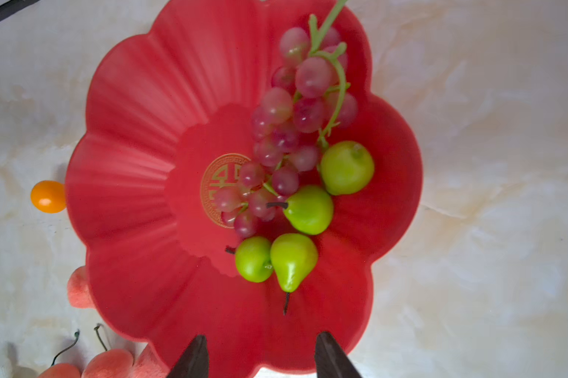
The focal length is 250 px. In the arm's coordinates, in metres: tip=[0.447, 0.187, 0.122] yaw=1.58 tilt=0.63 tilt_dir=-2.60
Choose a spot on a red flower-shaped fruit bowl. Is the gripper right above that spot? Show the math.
Red flower-shaped fruit bowl: at (146, 147)
Spot straight below the gripper: (300, 289)
Gap right in the picture ≈ -0.135 m
Gap up in the picture ≈ 0.106 m
Picture right, in the arm's axes = (cos(yaw), sin(yaw)) = (cos(1.58), sin(1.58)) = (-0.009, 1.000)
Picture up, in the arm's axes = (-sin(yaw), cos(yaw)) = (-1.000, -0.009)
Move = gap right × picture right + gap up × picture up = -0.135 × (-0.009, 1.000) + 0.106 × (-1.000, -0.009) = (-0.105, -0.136) m
New position = tip + move = (0.447, 0.187) + (-0.105, -0.136) = (0.342, 0.051) m
Length of the move = √((-0.105)² + (-0.136)²) = 0.172 m
Lined up (within 0.02 m)? 0.172 ≥ 0.02, so no
